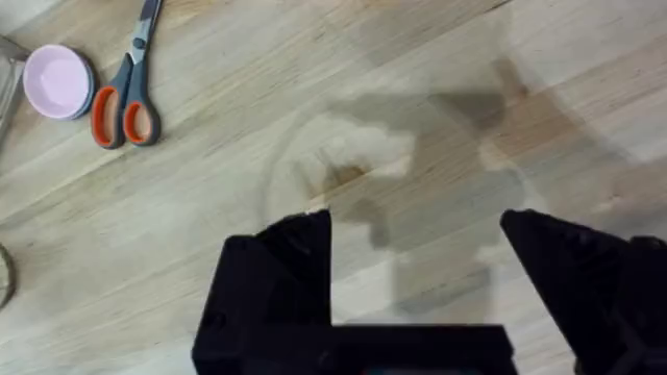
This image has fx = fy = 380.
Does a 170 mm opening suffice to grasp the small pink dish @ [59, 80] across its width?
yep
